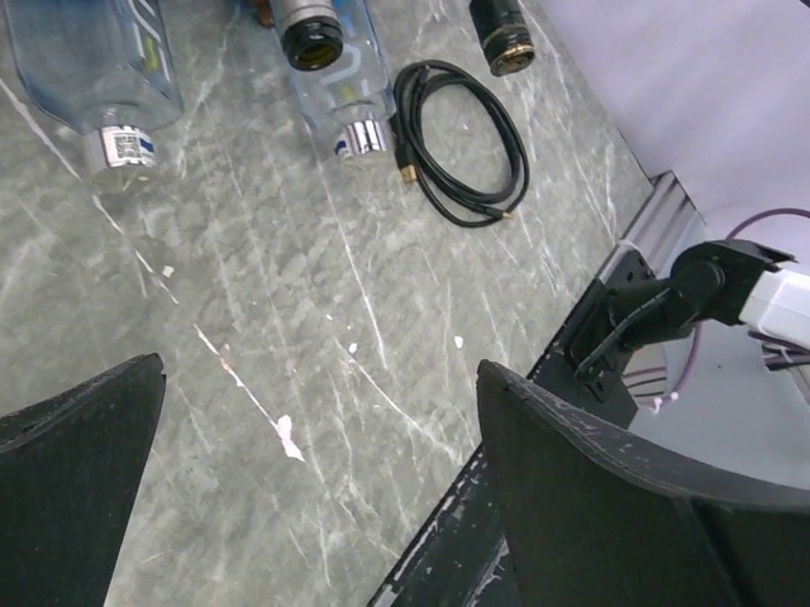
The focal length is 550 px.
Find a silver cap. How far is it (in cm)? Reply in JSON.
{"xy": [362, 138], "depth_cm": 34.7}
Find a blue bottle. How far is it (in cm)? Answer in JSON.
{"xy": [343, 94], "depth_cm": 34.3}
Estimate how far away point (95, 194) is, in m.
0.334
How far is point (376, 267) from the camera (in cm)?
43.5
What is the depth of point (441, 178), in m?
0.475
